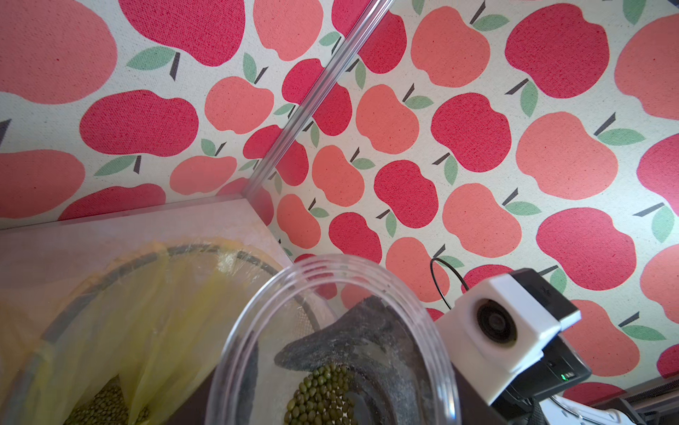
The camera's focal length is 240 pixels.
Measure how far the spot at pixel x=321, y=218 and the spot at pixel x=335, y=242 are from each other. Answer in a sentence. The real-world distance between the spot at pixel x=321, y=218 and the spot at pixel x=335, y=242 is approximately 3.3 inches.
Does the camera see the spot at pixel x=321, y=218 from a shorter distance than the spot at pixel x=379, y=118? No
Please compare the spot at pixel x=520, y=49 and the spot at pixel x=163, y=250 and say which is nearer to the camera. Answer in a sentence. Of the spot at pixel x=520, y=49 and the spot at pixel x=163, y=250, the lower depth value goes to the spot at pixel x=163, y=250.
